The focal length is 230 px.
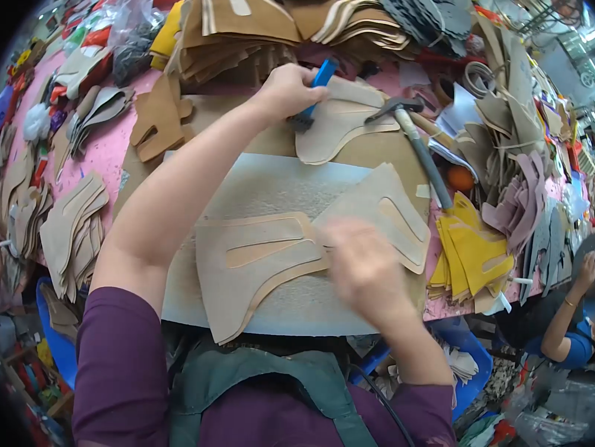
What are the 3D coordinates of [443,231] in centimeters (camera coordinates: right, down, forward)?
(25.9, 1.4, 34.9)

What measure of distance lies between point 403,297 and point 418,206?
193mm

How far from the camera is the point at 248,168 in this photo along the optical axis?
1.009 ft

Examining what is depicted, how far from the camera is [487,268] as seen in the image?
0.329m

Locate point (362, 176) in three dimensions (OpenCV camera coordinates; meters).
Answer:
(0.093, -0.069, 0.320)

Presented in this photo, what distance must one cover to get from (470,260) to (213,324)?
455mm

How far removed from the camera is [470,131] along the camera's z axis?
332mm

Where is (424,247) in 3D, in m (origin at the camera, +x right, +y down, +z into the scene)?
(0.213, 0.041, 0.343)

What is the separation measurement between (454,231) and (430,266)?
8.9 cm

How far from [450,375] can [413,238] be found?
241mm

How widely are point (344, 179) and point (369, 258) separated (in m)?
0.135

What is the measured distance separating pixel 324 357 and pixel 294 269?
139mm

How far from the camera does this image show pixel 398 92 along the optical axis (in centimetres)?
39.9

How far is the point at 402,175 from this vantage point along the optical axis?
0.358 metres

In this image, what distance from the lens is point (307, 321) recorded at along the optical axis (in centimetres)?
31.0

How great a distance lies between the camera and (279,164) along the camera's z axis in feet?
1.018

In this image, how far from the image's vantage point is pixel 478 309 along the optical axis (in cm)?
37.4

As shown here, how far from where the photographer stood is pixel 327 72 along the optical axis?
27.5 cm
